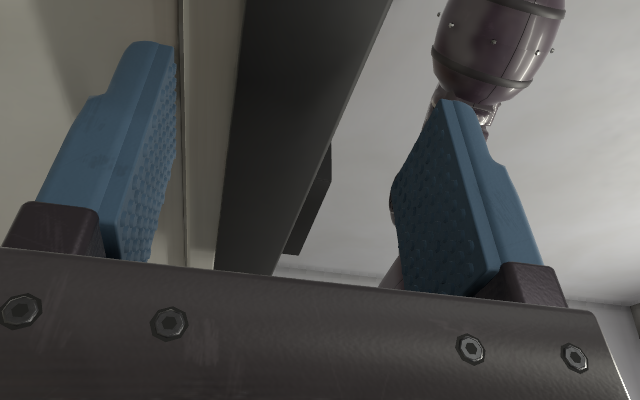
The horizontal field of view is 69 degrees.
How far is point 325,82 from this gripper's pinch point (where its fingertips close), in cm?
2.0

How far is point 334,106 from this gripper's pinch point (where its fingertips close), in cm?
2.5

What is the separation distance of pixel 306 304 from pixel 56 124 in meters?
0.22

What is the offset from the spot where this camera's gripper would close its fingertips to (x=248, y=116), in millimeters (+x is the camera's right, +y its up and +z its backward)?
(-18, 8, -26)

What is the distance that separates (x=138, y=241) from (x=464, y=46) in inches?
18.81

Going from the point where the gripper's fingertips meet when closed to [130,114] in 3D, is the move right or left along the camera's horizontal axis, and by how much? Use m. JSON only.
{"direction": "left", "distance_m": 0.031}

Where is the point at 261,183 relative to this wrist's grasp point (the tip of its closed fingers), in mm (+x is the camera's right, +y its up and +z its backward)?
(-18, -13, -63)

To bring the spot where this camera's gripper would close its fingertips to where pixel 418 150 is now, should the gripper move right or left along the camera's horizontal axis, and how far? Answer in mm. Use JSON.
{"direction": "right", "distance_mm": 34}

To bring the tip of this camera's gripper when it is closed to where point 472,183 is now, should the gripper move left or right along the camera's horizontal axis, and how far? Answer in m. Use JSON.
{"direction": "right", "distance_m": 0.040}

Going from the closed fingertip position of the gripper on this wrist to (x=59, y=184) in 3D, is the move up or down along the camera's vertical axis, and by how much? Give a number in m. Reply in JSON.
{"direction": "down", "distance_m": 0.018}

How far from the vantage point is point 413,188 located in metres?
0.13

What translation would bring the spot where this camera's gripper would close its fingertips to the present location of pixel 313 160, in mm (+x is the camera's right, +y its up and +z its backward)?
(3, -5, -47)

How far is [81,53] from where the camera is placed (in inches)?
7.54

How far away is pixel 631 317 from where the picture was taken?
186.8cm

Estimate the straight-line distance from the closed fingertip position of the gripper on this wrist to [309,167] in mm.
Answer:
52

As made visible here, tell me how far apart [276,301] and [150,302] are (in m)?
0.02

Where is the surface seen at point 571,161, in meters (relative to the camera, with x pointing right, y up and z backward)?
(0.553, 0.085, -1.022)

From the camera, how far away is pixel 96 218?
0.07 meters

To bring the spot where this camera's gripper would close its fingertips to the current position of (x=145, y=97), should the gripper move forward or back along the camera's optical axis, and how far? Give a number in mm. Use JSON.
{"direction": "back", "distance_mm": 34}

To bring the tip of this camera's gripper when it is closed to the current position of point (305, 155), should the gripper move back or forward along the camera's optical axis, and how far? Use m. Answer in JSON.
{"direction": "forward", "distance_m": 0.044}
